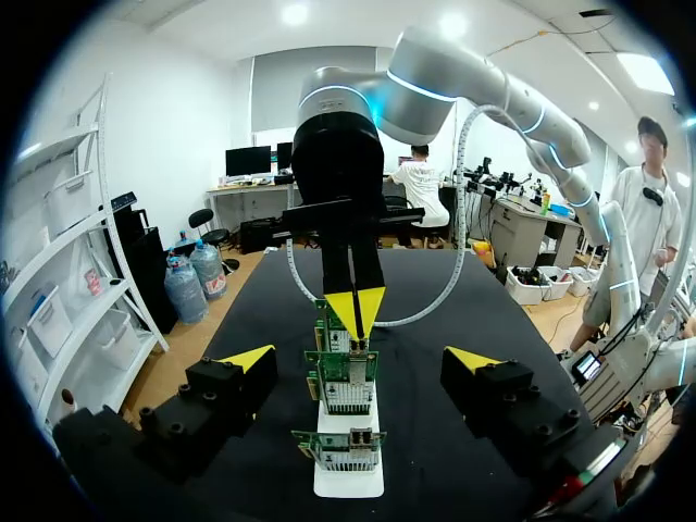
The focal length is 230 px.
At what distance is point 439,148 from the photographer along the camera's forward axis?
104.24 inches

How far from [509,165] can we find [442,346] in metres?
3.312

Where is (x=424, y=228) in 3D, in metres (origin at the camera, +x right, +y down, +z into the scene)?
(0.645, -0.362, 2.156)

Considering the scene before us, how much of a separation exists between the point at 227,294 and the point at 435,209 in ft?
6.588

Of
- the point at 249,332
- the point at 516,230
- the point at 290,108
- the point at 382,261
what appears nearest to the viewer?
the point at 249,332

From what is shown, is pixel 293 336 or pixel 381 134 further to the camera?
pixel 381 134

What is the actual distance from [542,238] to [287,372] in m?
2.251

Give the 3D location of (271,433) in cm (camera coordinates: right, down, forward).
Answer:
(-11.6, 22.2, 22.7)

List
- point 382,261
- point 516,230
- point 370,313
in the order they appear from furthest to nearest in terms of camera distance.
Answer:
point 516,230 > point 382,261 > point 370,313

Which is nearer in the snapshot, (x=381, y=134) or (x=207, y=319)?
(x=207, y=319)

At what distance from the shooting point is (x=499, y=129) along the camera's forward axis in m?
2.318

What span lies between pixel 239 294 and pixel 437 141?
3039mm

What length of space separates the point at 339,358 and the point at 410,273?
1.442 ft

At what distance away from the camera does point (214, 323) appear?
54.36 inches

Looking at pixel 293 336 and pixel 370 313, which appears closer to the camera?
pixel 370 313

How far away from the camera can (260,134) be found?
2.616 meters

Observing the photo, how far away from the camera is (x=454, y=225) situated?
260.4cm

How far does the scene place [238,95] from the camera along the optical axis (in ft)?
7.336

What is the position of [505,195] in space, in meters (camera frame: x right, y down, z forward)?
(1.429, -0.690, 1.827)

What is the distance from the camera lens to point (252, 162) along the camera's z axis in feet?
8.136

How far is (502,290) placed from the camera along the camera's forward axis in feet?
1.707

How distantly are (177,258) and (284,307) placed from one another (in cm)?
147.5

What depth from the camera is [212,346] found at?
1.134 ft
